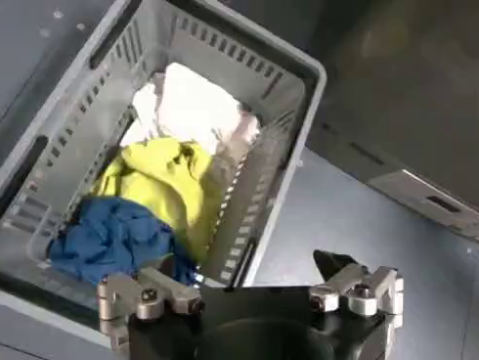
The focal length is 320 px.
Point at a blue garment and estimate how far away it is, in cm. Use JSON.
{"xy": [118, 238], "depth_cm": 46.8}
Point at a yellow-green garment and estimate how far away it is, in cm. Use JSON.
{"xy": [157, 175], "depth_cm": 48.2}
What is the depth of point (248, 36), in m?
0.456
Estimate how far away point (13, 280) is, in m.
0.330
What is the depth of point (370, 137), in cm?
56.7
